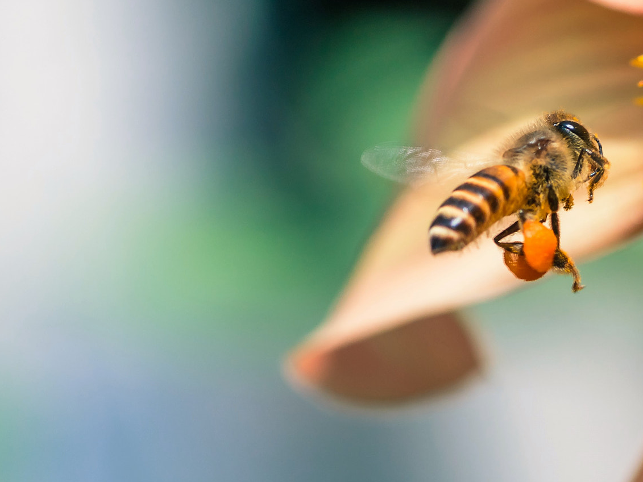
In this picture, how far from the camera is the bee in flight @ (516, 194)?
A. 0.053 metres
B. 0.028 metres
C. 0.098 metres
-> C. 0.098 metres
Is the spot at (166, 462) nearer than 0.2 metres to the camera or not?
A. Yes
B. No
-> A. Yes
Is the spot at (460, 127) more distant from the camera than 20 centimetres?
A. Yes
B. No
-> B. No
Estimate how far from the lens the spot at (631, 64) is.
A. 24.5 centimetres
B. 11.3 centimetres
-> B. 11.3 centimetres
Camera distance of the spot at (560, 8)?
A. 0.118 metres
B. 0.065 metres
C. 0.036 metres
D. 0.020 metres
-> A. 0.118 metres
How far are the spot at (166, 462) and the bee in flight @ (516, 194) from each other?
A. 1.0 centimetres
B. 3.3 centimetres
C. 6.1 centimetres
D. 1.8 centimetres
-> C. 6.1 centimetres
